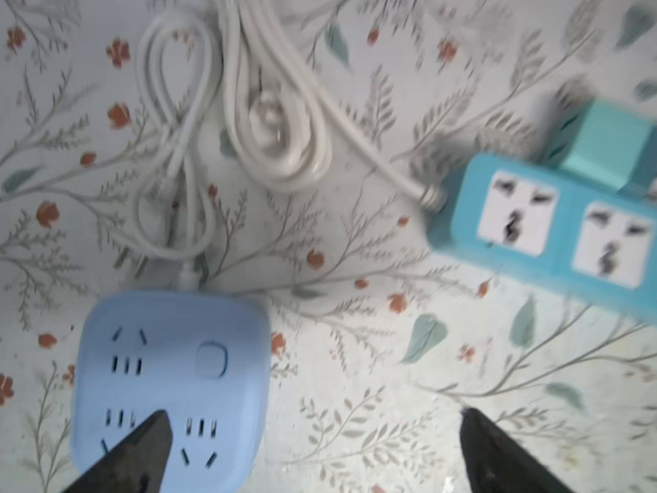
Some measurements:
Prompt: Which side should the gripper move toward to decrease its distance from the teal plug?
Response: right

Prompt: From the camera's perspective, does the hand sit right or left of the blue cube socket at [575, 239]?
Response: left

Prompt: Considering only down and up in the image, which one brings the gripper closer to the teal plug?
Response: up

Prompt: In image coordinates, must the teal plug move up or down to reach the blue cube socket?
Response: down

